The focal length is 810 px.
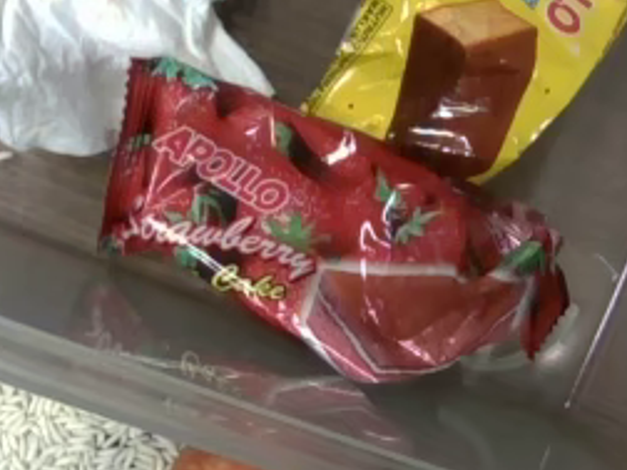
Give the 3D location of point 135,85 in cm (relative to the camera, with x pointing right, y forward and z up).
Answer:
(-3.8, 17.5, 3.2)

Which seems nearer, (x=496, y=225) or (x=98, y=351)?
(x=98, y=351)

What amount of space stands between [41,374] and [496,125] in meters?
0.117

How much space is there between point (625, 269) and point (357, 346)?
0.329 ft

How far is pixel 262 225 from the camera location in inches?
7.37

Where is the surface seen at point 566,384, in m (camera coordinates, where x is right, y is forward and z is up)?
(0.075, 0.237, -0.044)

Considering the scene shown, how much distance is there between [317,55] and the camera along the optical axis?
21.8 cm

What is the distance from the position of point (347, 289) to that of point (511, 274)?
37 mm

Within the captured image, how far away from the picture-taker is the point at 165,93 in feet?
0.584

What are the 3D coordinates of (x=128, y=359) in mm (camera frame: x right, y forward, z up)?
(-32, 138, -22)

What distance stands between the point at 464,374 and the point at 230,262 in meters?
0.084

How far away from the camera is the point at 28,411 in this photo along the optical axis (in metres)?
0.205

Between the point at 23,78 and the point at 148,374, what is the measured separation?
70 mm

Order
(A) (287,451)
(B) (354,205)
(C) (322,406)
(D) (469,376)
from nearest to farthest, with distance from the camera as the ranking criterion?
(A) (287,451) → (C) (322,406) → (B) (354,205) → (D) (469,376)

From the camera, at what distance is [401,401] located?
0.201 m

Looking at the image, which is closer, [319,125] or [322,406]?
[322,406]

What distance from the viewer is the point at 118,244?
0.192 meters

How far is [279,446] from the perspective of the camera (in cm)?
13.3

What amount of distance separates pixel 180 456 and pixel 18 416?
4.6 centimetres

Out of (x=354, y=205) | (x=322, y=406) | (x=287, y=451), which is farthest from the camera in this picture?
(x=354, y=205)

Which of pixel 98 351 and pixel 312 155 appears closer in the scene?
pixel 98 351

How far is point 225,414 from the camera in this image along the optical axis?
136 mm

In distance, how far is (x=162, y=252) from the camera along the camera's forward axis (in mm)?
187
